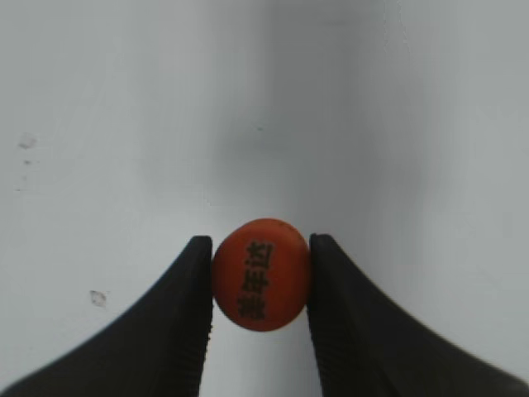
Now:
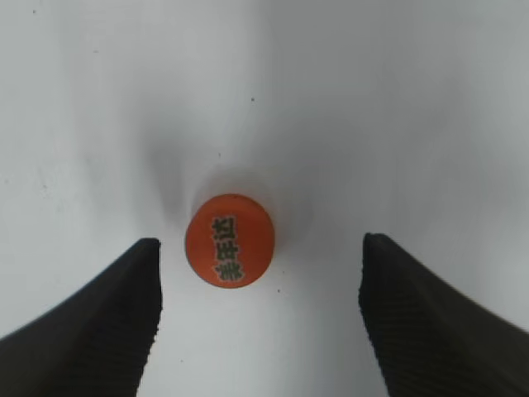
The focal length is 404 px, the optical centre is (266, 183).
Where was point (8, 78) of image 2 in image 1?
[97, 105]
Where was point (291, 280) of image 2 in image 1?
hidden
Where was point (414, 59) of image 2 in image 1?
[364, 113]
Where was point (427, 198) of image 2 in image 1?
[371, 203]
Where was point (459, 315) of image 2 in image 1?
on the gripper
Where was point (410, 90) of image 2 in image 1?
[362, 132]
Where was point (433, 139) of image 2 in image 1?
[375, 164]
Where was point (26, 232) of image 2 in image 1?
[93, 213]
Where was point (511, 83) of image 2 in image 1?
[423, 132]
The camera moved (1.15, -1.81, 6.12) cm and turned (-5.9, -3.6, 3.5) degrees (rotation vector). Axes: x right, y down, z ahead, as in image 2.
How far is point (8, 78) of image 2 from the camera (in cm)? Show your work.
In image 1: (97, 105)
Lens distortion: small
Corrected for the turn = (97, 105) rotated by (5.9, 3.6, -3.5) degrees = (117, 73)
Shift in x = 117 - 8 = 109 px
Pixels from centre = 117 - 266 = -149 px
Depth = (focal length * move right - pixels from centre * move ahead) / shift = (404 * 1.15 - (-149) * 6.12) / 109 = (464.6 - (-911.88)) / 109 = 1376.48 / 109 = 12.6 cm
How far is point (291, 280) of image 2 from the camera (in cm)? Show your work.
In image 1: hidden, so can't triangulate
Depth ~ 13.6 cm
